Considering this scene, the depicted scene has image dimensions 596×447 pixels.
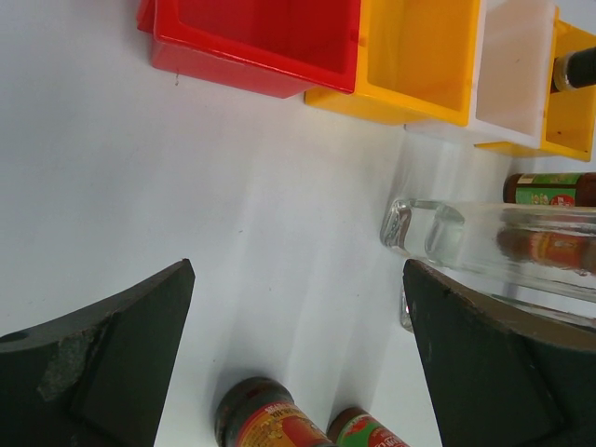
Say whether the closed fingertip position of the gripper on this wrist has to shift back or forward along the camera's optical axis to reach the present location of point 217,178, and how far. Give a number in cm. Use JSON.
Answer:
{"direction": "forward", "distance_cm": 12.1}

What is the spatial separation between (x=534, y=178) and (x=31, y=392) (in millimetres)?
520

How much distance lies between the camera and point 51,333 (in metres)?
0.078

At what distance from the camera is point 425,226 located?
0.333 metres

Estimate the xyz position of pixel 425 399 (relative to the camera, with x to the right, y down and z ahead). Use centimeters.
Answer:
(14.8, 20.7, 43.1)

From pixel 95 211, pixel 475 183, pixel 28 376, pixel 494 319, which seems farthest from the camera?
pixel 475 183

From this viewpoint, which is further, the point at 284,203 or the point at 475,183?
the point at 475,183

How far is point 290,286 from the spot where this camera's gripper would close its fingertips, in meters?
0.168

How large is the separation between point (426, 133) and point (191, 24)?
245 millimetres

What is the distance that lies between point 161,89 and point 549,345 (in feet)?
0.832

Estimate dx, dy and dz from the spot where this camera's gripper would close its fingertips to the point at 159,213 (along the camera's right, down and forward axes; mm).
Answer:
(-96, -26, 102)

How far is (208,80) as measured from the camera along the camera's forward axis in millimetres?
256

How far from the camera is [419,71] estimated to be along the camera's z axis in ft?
1.077

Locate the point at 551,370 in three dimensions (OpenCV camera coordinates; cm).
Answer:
(4.3, 2.4, 6.1)

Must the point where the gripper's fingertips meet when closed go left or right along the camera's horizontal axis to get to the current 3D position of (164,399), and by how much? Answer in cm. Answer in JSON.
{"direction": "left", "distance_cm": 4.4}

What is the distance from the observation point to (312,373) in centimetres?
33.6

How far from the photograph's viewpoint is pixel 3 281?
0.685ft

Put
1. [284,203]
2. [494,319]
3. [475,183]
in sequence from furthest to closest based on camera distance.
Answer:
[475,183] > [284,203] > [494,319]

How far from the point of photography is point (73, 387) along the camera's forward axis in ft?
0.242

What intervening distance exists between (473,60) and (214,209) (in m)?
0.238

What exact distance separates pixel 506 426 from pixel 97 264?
23.6 cm

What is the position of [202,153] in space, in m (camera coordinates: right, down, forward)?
(-0.071, -0.053, 0.262)

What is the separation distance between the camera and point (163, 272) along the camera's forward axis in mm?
130

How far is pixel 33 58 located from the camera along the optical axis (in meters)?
0.206

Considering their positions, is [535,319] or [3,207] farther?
[3,207]

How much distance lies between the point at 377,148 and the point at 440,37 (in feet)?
0.351

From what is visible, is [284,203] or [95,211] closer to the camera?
[95,211]
